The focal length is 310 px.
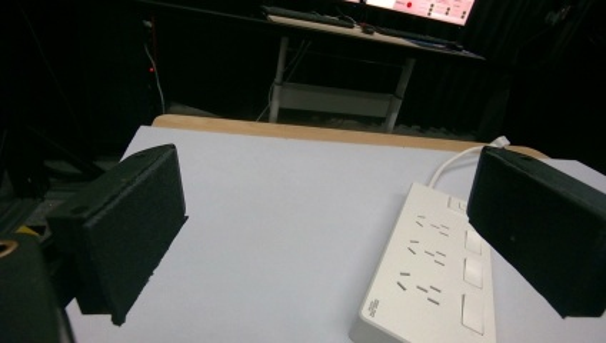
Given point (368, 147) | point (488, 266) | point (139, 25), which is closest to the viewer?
point (488, 266)

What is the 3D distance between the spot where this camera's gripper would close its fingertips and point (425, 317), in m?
0.16

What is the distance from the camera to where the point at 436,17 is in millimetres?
1762

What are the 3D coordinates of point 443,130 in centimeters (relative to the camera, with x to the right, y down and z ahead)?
(125.0, -36.5, 275.1)

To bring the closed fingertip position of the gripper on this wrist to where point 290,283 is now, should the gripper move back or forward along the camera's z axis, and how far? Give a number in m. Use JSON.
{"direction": "forward", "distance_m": 0.132}

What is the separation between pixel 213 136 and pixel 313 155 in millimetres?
147

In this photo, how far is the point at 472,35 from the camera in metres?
2.32

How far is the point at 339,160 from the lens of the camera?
1.485ft

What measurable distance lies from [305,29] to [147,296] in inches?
46.38

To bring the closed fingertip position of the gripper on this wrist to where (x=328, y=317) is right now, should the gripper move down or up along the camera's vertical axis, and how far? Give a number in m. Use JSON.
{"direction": "down", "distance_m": 0.104}

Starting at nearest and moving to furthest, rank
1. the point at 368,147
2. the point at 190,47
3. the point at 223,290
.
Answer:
the point at 223,290, the point at 368,147, the point at 190,47

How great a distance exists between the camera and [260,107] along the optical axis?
213.2cm

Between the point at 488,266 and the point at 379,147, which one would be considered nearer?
the point at 488,266

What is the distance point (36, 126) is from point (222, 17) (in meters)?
0.86

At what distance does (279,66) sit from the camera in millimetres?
1780

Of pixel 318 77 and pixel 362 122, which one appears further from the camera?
pixel 362 122

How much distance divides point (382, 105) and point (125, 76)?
1.49 m

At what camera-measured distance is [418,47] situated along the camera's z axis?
4.311ft

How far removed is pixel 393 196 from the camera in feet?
1.28

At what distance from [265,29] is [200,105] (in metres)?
1.12

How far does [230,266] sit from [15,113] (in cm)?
132.6

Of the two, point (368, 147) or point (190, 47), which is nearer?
point (368, 147)

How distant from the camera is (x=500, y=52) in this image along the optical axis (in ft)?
7.78

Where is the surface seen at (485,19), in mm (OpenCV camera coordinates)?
(1340, -1123, 2265)

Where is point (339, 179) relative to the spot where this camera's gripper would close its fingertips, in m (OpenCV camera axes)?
(0.037, 0.008, 0.293)

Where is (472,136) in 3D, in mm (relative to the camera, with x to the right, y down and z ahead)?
(1489, -311, 2719)

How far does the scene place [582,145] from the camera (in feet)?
3.89
